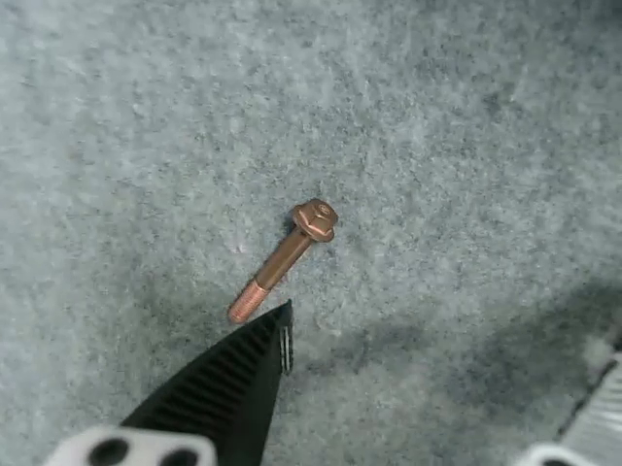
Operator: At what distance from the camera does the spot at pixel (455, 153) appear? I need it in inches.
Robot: 6.6 in
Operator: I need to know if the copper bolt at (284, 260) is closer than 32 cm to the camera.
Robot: yes
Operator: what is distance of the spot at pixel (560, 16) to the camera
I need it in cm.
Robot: 14.4 cm
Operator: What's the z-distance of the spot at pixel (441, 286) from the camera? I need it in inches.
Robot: 7.4 in
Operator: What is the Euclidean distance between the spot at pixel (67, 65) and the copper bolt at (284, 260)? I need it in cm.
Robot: 12.5 cm
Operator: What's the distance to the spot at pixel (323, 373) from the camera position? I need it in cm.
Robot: 21.6 cm
